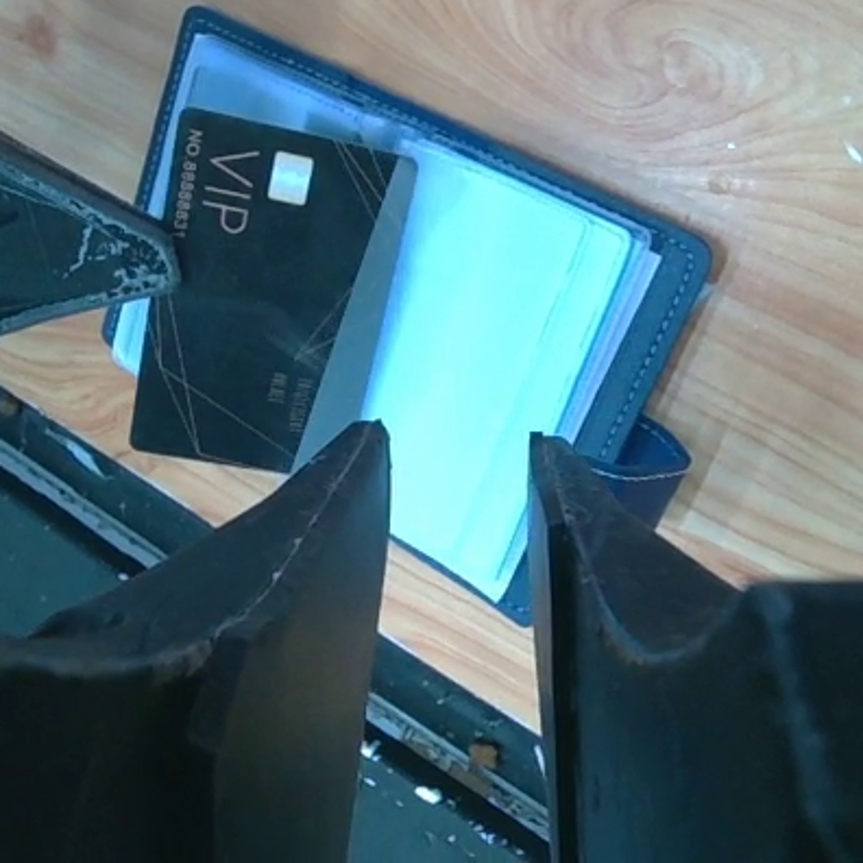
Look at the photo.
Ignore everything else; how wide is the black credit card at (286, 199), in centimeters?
around 4.7 cm
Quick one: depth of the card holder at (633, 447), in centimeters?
around 21.2 cm
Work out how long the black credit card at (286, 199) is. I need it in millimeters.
around 81 mm
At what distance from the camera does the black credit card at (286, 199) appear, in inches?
around 8.3 in
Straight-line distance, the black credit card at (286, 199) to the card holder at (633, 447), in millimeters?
around 96 mm
